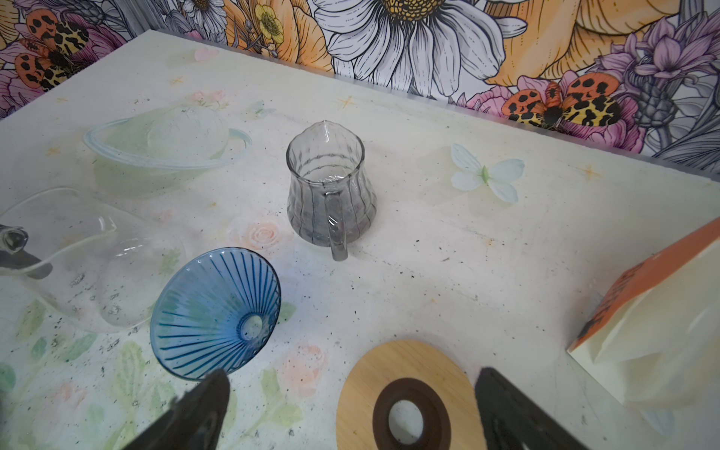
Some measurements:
**Question:** To get my fingers lined up with the round wooden collar at pixel [403, 371], which way and how far do I move sideways in cm? Number only. Positive means right.
**Answer:** +5

**Question:** How far in the gripper's pointing direction does the round wooden collar at pixel [403, 371] lie beyond the fingertips in cm? Number only.
**Answer:** 8

